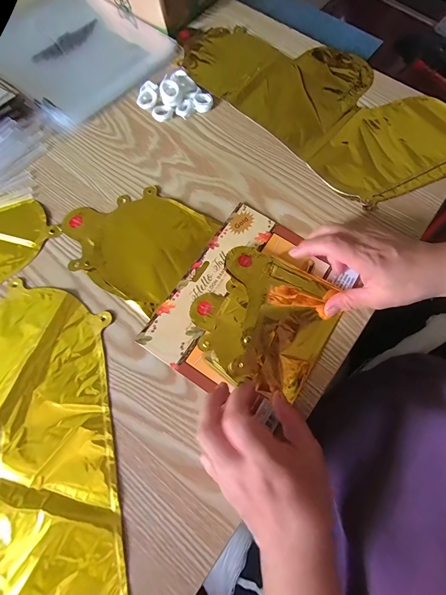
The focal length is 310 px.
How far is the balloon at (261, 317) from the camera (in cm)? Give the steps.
Edges: (194, 300), (314, 364)
Physical size ≈ 13.9 cm
Size in the image = √((314 − 194)² + (364 − 300)²) = 136 px
Distance from the camera = focal length × physical size / size in the image = 310 × 13.9 / 136 = 31.7 cm
